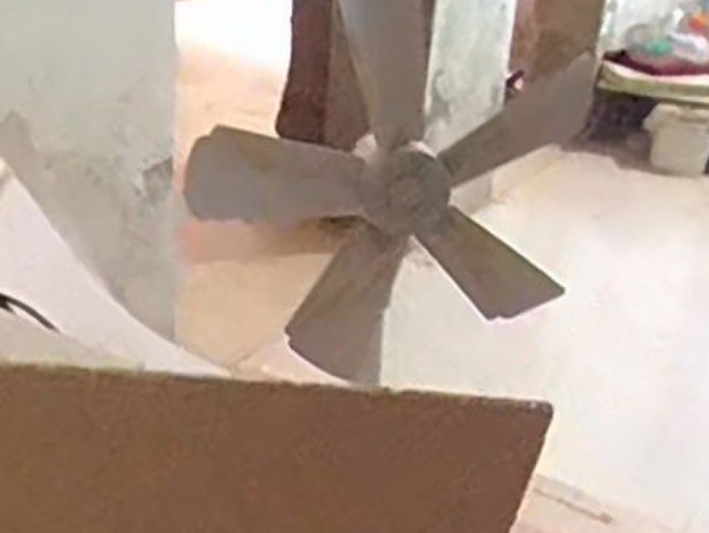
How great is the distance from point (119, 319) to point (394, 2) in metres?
0.710

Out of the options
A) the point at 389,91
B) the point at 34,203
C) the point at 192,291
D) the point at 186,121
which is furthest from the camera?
the point at 186,121

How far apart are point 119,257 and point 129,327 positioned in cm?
9.9

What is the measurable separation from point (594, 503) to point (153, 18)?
2.928 feet

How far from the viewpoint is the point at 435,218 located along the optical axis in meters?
0.888

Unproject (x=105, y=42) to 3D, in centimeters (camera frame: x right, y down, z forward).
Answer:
(-31.4, -28.3, 122.6)

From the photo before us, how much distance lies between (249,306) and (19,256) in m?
0.534

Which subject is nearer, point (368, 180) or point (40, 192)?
point (368, 180)

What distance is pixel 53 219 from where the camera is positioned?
4.037 feet

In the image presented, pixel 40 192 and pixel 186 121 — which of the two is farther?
pixel 186 121

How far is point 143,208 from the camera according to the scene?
1.376m

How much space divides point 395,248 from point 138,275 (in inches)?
23.63

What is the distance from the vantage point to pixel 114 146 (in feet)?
4.257

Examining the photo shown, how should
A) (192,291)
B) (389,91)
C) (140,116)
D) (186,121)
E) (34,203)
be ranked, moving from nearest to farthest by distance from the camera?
(389,91) < (34,203) < (140,116) < (192,291) < (186,121)

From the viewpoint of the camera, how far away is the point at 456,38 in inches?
88.01

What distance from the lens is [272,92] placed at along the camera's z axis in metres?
2.869

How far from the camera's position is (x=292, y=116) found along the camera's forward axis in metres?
2.296

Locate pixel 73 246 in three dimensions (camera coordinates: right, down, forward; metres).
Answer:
(-0.368, -0.026, 1.269)

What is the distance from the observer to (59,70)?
1181 millimetres

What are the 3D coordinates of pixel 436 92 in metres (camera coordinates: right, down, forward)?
(0.178, -0.375, 2.112)

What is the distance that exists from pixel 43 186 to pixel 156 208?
21.7 centimetres

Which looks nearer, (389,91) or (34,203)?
(389,91)

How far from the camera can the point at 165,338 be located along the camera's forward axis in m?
1.447
